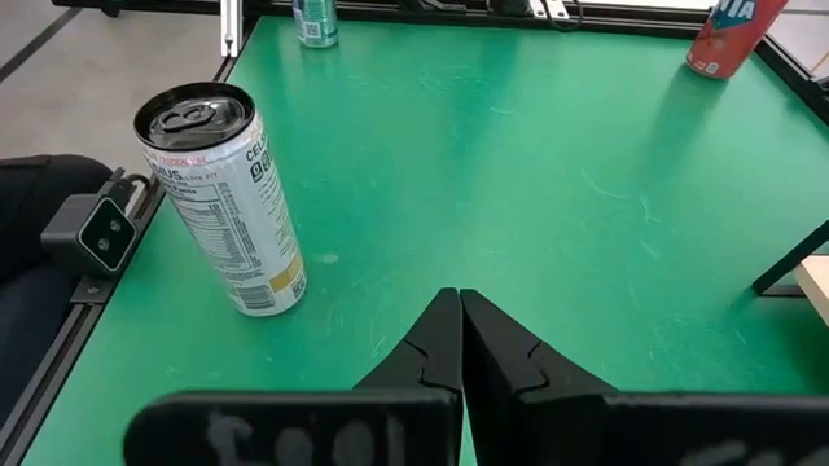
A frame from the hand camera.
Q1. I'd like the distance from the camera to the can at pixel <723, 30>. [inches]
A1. 20.0

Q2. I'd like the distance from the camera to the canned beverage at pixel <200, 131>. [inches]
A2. 7.7

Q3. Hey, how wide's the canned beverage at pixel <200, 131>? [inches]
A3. 2.1

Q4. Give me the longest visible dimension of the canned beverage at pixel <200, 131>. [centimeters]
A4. 15.5

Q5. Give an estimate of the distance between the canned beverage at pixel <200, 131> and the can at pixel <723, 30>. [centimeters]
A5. 60.2

